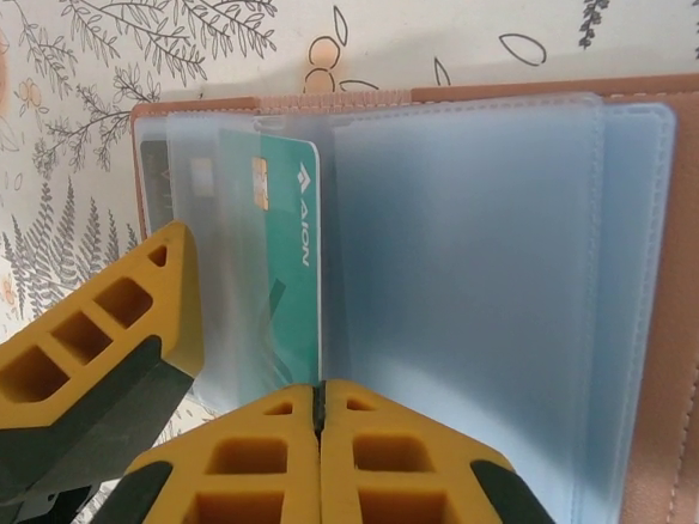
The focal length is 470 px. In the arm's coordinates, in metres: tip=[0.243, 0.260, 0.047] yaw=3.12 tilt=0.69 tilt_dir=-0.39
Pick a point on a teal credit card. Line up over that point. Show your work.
Teal credit card: at (286, 261)
Spot straight below the gripper: (392, 352)
Error right in the image: about -0.020 m
Error up in the image: about 0.024 m
Image right, in the arm's axes = (cos(yaw), sin(yaw)) = (cos(3.12), sin(3.12)) = (-1.000, 0.022)
Image up, in the arm's axes = (-sin(yaw), cos(yaw)) = (-0.022, -1.000)
Move = error right * image right + error up * image up = -0.020 * (-1.000, 0.022) + 0.024 * (-0.022, -1.000) = (0.019, -0.024) m
Goal = tip + move = (0.243, 0.260) + (0.019, -0.024) = (0.262, 0.236) m
Distance to move = sqrt(0.019^2 + (-0.024)^2) = 0.031 m
Lined up already (within 0.02 m)? 0.031 >= 0.02, so no
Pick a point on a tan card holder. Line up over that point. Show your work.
Tan card holder: at (651, 309)
Spot straight below the gripper: (392, 352)
Error right in the image: about 0.051 m
Error up in the image: about 0.023 m
Image right, in the arm's axes = (cos(yaw), sin(yaw)) = (cos(3.12), sin(3.12)) = (-1.000, 0.022)
Image up, in the arm's axes = (-sin(yaw), cos(yaw)) = (-0.022, -1.000)
Move = error right * image right + error up * image up = 0.051 * (-1.000, 0.022) + 0.023 * (-0.022, -1.000) = (-0.052, -0.022) m
Goal = tip + move = (0.243, 0.260) + (-0.052, -0.022) = (0.191, 0.238) m
Distance to move = sqrt((-0.052)^2 + (-0.022)^2) = 0.056 m
Lined up already (within 0.02 m)? 0.056 >= 0.02, so no
